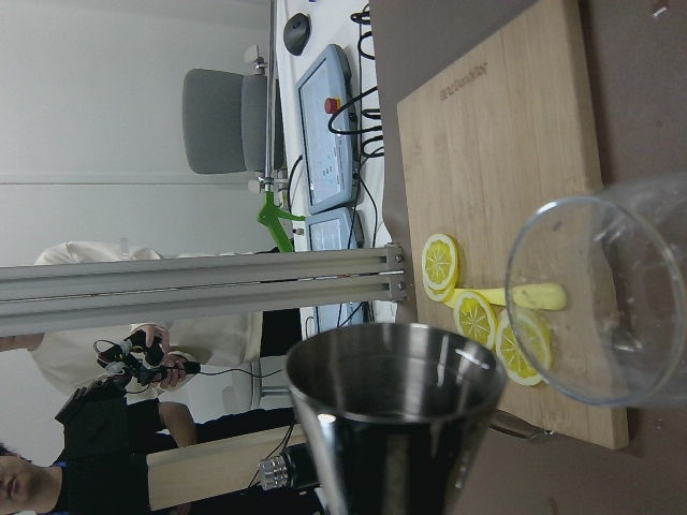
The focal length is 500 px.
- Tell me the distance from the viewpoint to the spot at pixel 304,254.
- The depth is 55.7 cm.
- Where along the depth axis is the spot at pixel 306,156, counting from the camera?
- Around 110.7 cm.
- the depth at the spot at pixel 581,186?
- It's 35.6 cm away.
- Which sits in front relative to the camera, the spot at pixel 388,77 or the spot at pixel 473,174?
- The spot at pixel 473,174 is in front.
